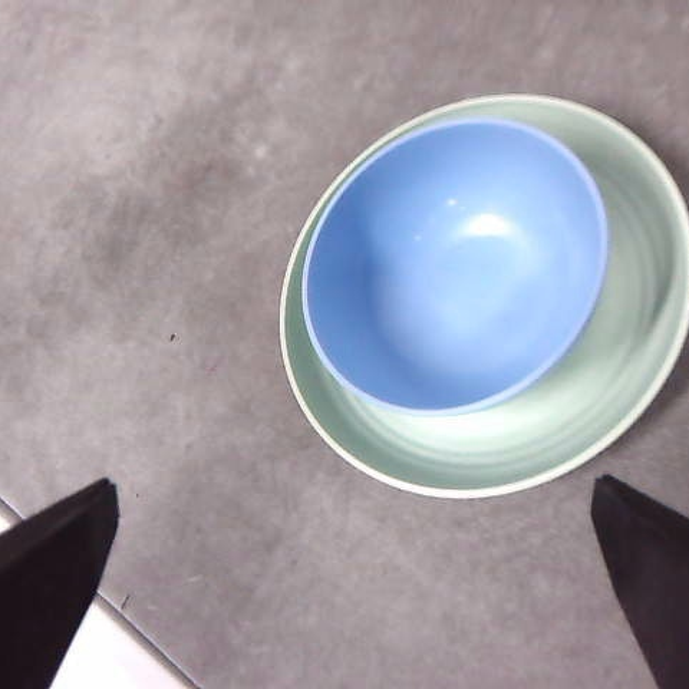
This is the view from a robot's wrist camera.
<question>Is 0.37 m more than the distance from the fingertips to the green plate at pixel (513, 445)?
A: Yes B: No</question>
<answer>A: Yes</answer>
<question>Figure out whether the blue bowl at pixel (455, 257) lies left or right of the hand.
A: left B: right</question>
<answer>B: right</answer>
<question>Along the approach vector, what's the offset from the TCP to the blue bowl at pixel (455, 257)?
A: 0.228 m B: 0.719 m C: 0.334 m D: 0.490 m</question>
<answer>A: 0.228 m</answer>
